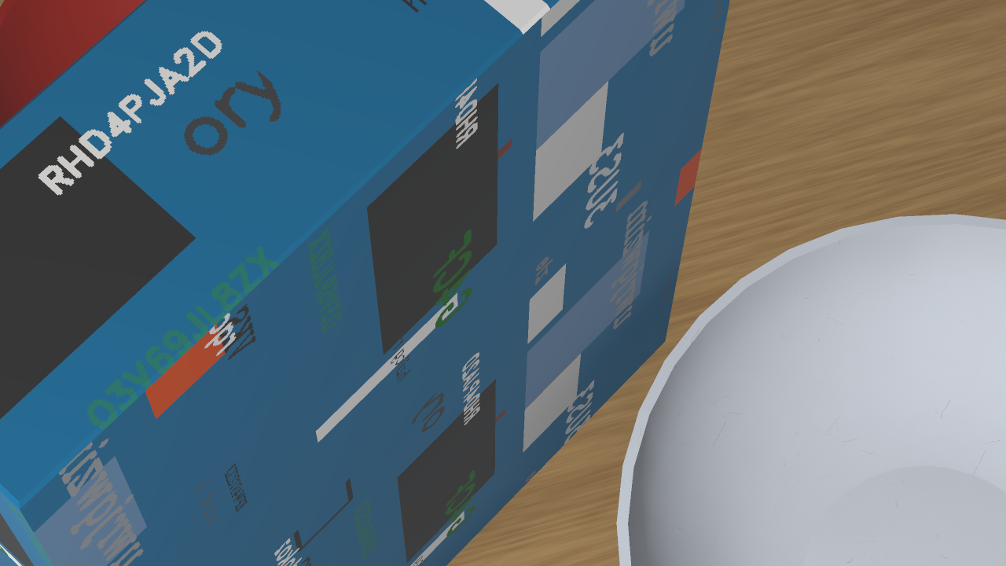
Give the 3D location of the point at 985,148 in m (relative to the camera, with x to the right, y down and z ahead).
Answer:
(0.150, -0.042, 0.728)

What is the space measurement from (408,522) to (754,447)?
4.74 inches

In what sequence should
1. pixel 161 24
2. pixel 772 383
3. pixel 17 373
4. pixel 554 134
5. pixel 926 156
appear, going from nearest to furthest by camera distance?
pixel 17 373, pixel 161 24, pixel 554 134, pixel 772 383, pixel 926 156

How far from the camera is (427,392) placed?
1.759ft

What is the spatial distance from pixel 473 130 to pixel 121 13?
31.5cm

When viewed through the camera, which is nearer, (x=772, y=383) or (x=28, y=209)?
(x=28, y=209)

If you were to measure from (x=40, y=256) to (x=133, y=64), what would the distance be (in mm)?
40

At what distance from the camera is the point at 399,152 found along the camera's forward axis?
0.417m

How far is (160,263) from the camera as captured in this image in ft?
1.335

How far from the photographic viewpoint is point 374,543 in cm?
59.1

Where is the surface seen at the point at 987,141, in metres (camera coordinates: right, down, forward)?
(0.151, -0.044, 0.729)

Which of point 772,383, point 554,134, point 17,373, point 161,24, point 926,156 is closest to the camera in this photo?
point 17,373

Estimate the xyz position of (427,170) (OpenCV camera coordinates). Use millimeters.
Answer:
(-14, -21, 435)

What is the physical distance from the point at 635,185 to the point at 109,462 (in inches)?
7.34

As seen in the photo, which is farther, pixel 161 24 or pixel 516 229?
pixel 516 229

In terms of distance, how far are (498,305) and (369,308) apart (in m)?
0.075

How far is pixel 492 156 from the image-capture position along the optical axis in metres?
0.459

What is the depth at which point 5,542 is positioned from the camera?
46.6cm

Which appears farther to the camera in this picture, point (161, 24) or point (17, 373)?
point (161, 24)

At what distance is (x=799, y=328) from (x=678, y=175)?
107mm

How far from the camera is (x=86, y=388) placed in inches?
15.66

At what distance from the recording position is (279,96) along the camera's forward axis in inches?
16.53

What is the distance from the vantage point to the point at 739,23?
744 mm
